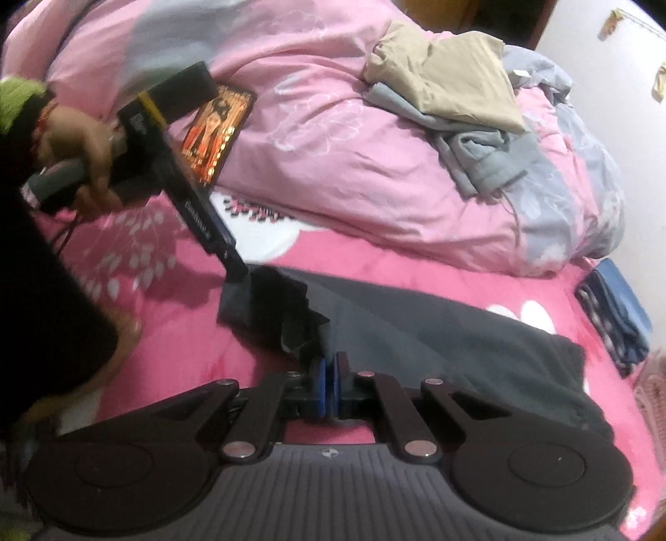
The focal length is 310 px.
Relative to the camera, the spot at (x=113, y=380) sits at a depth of 20.8cm.
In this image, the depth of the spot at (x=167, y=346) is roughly 24.4cm.
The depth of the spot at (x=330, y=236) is 38.5cm.
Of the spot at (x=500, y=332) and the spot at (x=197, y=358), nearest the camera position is the spot at (x=197, y=358).
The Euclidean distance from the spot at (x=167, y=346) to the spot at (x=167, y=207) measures 19.1cm.
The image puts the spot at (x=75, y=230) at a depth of 27.7cm.
